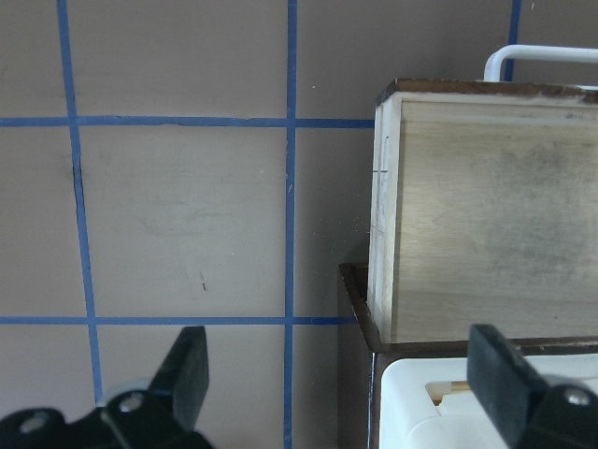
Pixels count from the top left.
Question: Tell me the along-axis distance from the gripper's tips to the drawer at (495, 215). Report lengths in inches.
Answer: 9.4 inches

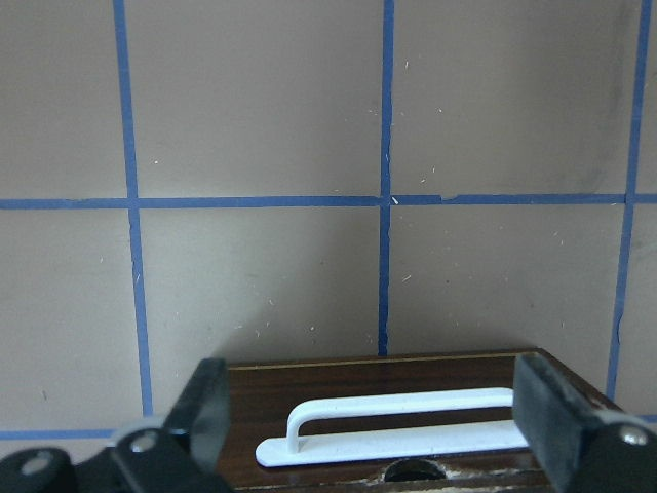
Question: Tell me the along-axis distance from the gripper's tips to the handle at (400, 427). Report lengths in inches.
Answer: 7.3 inches

